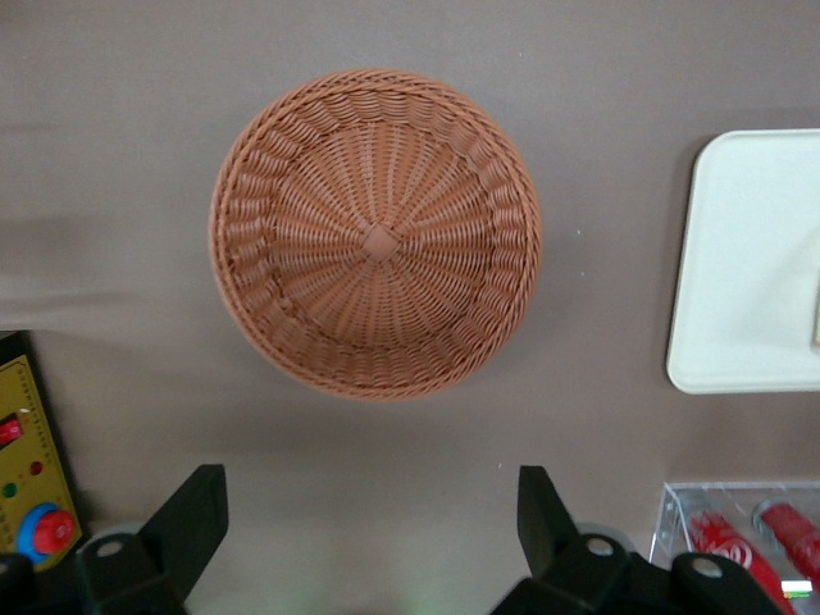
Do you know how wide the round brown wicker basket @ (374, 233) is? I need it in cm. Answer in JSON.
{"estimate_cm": 28.8}
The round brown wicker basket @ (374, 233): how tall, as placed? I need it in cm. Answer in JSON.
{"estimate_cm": 5.9}
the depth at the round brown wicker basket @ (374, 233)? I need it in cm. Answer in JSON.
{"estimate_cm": 47.6}
